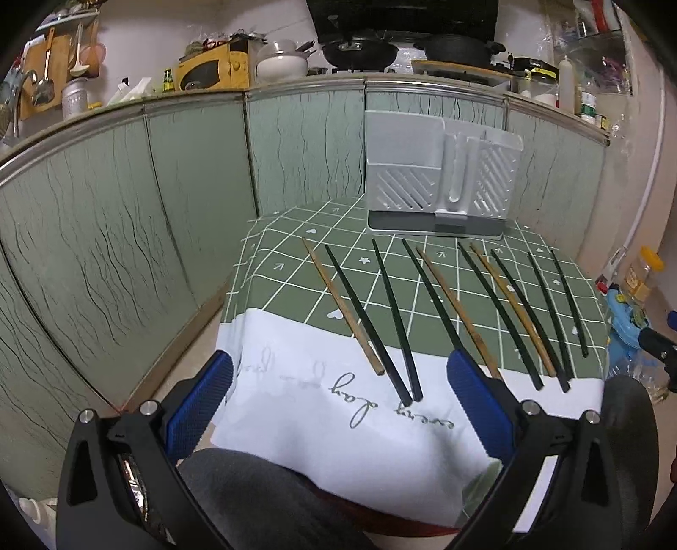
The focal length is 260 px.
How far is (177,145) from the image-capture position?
0.556 metres

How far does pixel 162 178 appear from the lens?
0.542 m

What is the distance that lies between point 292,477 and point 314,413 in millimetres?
59

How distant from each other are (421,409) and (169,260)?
73.3 cm

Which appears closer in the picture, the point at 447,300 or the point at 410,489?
the point at 410,489

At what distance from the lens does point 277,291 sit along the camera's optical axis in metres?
0.286

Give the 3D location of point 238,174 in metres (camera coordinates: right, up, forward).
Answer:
(-0.374, 0.403, 0.865)

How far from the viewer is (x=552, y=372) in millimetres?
176

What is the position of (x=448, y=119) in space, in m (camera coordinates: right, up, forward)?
(0.178, 0.263, 0.334)

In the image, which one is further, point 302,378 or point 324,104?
point 324,104

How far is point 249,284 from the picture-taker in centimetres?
30.1

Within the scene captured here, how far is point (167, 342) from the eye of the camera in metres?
0.658

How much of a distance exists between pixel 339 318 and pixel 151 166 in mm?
636

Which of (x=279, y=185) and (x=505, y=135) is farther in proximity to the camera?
(x=279, y=185)

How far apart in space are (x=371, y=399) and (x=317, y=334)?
0.082 m

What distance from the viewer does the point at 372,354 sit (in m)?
0.217

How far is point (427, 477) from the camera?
13.5 cm

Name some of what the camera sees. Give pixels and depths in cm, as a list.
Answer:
- grey slotted utensil holder (440, 186): 34.0 cm
- green checked cloth (296, 262): 33.1 cm
